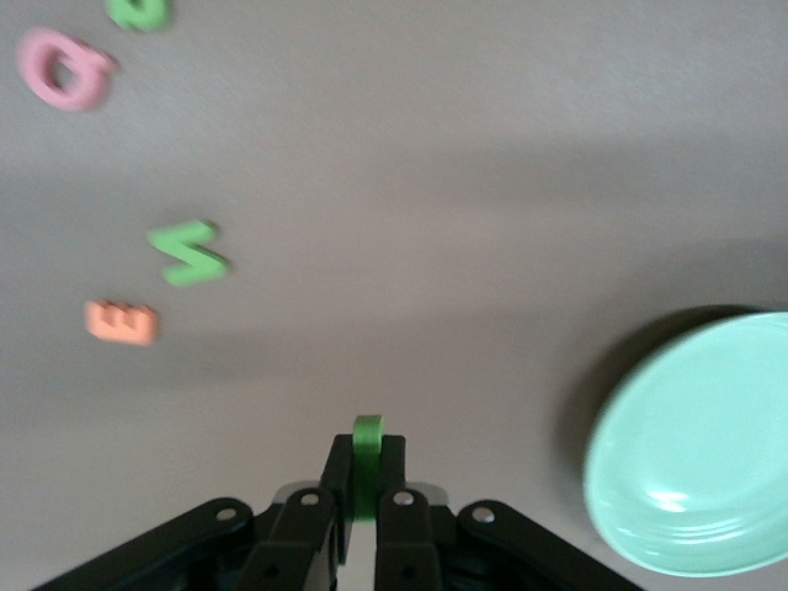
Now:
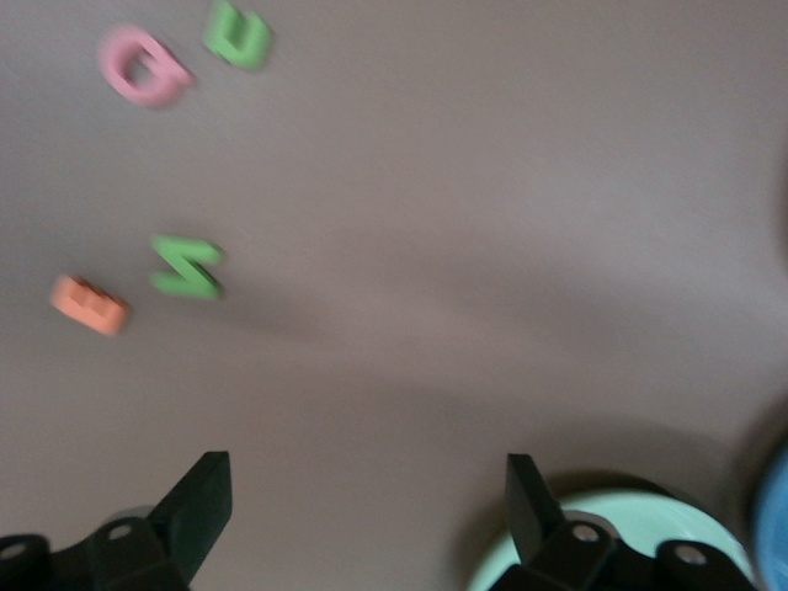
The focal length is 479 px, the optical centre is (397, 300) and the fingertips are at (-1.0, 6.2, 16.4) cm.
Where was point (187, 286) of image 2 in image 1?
[197, 272]
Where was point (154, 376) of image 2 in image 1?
[205, 369]
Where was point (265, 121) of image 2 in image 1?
[199, 75]
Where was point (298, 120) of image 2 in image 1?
[231, 60]
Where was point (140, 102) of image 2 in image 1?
[77, 106]
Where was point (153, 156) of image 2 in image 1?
[113, 156]
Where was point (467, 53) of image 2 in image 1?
out of view
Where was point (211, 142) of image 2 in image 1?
[158, 119]
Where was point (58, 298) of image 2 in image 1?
[92, 325]
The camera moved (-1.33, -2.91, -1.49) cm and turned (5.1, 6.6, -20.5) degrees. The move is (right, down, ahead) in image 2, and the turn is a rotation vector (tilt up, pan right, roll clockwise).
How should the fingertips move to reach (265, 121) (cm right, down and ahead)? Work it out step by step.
In image 1: (199, 75)
Lens distortion: small
With the camera's turn undone = (199, 75) rotated by (-5.1, -6.6, 20.5) degrees = (229, 52)
Disparity in y = 52 - 121 = -69 px
Pixels from centre = 52 - 300 = -248 px
Depth = (focal length * move down - pixels from centre * move ahead) / disparity = (479 * (-2.91) - (-248) * (-1.49)) / (-69) = (-1393.89 - 369.52) / (-69) = -1763.41 / (-69) = 25.6 cm
Right of the camera = (x - centre x) * depth / focal length = (265 - 397) * 25.6 / 479 = -7.1 cm
Down from the camera = (y - centre y) * depth / focal length = (121 - 300) * 25.6 / 479 = -9.6 cm
From the fingertips = (right, down, depth) - fingertips = (-7.1, -9.6, 25.6) - (-1.0, 6.2, 16.4) = (-6.1, -15.8, 9.2) cm
Between the fingers? no
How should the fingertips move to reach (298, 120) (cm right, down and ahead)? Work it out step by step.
In image 1: (231, 60)
Lens distortion: small
With the camera's turn undone = (231, 60) rotated by (-5.1, -6.6, 20.5) degrees = (265, 52)
Disparity in y = 52 - 120 = -68 px
Pixels from centre = 52 - 300 = -248 px
Depth = (focal length * move down - pixels from centre * move ahead) / disparity = (479 * (-2.91) - (-248) * (-1.49)) / (-68) = (-1393.89 - 369.52) / (-68) = -1763.41 / (-68) = 25.9 cm
Right of the camera = (x - centre x) * depth / focal length = (298 - 397) * 25.9 / 479 = -5.4 cm
Down from the camera = (y - centre y) * depth / focal length = (120 - 300) * 25.9 / 479 = -9.7 cm
From the fingertips = (right, down, depth) - fingertips = (-5.4, -9.7, 25.9) - (-1.0, 6.2, 16.4) = (-4.4, -15.9, 9.5) cm
Between the fingers? no
